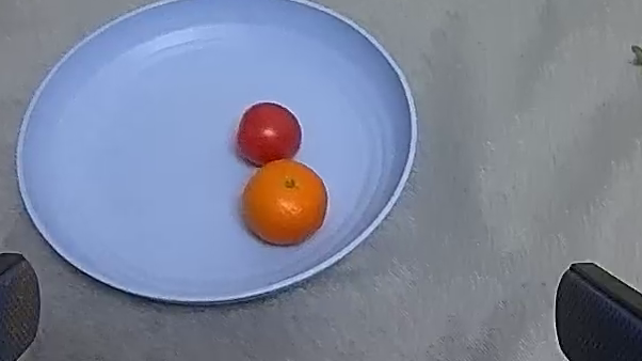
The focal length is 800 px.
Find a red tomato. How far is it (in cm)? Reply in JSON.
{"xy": [268, 134], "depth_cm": 39.0}
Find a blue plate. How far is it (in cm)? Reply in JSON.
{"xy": [116, 131], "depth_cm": 41.7}
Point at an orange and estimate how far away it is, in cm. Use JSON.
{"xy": [284, 203], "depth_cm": 35.4}
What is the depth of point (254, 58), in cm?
44.8
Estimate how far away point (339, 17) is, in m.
0.441
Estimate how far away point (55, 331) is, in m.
0.348
